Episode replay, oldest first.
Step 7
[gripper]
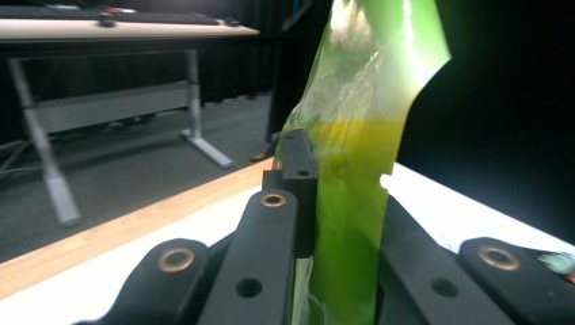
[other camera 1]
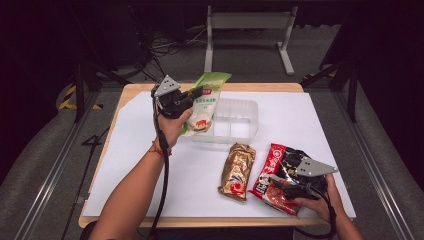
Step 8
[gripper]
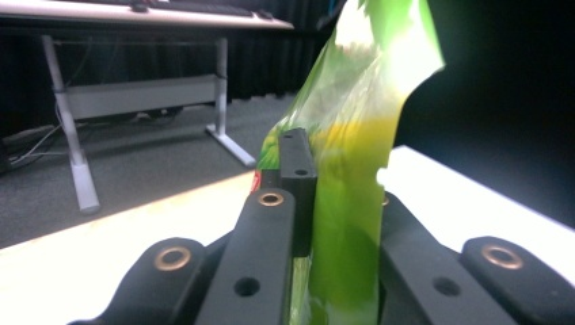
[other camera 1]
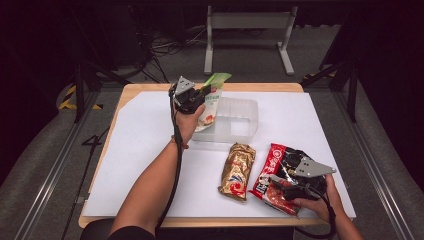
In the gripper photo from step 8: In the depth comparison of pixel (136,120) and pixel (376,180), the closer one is pixel (376,180).
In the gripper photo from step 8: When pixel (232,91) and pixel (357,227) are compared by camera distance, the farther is pixel (232,91).
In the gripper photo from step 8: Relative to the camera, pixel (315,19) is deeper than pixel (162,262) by 2.141 metres.
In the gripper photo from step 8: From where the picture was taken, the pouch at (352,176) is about 0.068 metres away.
